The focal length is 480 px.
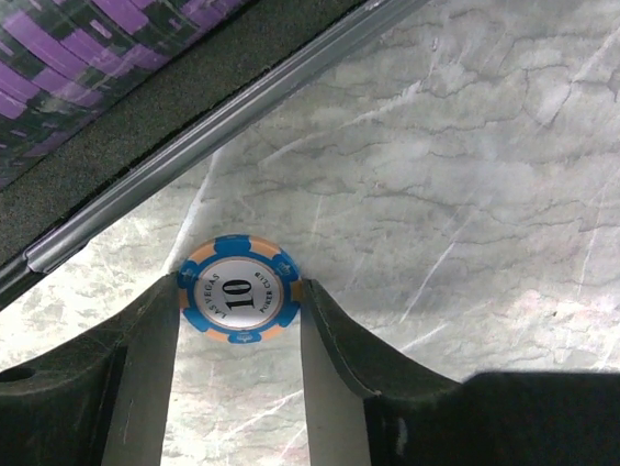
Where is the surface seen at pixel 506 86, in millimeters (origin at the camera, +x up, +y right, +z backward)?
(38, 50, -128)

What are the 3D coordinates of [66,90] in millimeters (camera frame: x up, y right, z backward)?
(19, -32, -59)

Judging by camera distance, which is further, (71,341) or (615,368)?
(615,368)

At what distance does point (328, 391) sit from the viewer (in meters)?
0.078

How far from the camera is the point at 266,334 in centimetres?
15.8

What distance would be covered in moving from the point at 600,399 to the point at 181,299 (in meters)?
0.130

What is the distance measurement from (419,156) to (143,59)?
0.090m

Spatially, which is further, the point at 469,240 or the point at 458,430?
the point at 469,240

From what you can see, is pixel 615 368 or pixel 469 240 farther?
pixel 615 368

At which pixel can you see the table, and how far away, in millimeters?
(497,132), 134 millimeters

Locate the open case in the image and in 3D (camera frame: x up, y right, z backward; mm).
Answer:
(113,203), at (5, -33, -78)

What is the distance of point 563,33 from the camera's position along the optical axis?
123mm

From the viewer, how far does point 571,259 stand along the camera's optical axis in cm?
15.6

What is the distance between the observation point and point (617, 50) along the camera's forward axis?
127mm

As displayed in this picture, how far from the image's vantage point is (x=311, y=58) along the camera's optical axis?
0.070 m

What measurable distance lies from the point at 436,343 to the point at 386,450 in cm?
12.1

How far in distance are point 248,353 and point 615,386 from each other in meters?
0.139

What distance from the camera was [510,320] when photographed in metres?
0.166

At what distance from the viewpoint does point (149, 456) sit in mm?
96
